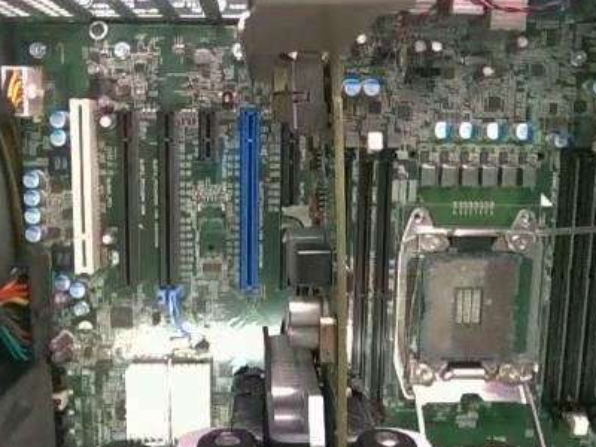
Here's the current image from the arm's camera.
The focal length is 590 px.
Okay, the spot at pixel column 426, row 97 versus the spot at pixel column 102, row 3: which one's closer to the camera? the spot at pixel column 102, row 3
Would you say the spot at pixel column 125, row 106 sits under 20 cm away from the camera? (yes/no) no
How far off is the spot at pixel column 271, row 137 from the spot at pixel column 64, row 309? 13.9 cm
i need the depth for the spot at pixel column 438, row 39 29.3 cm
Judging from the image, how far is the spot at pixel column 175, row 438 from the spot at pixel column 125, row 106? 17.6 cm
